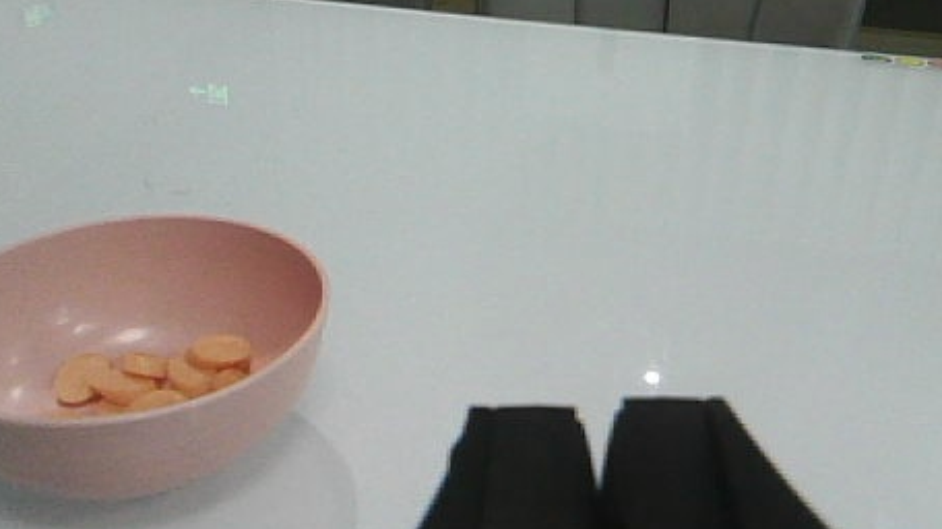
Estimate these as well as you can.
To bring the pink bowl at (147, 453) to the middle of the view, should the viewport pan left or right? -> left
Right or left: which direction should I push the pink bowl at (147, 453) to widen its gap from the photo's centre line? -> left
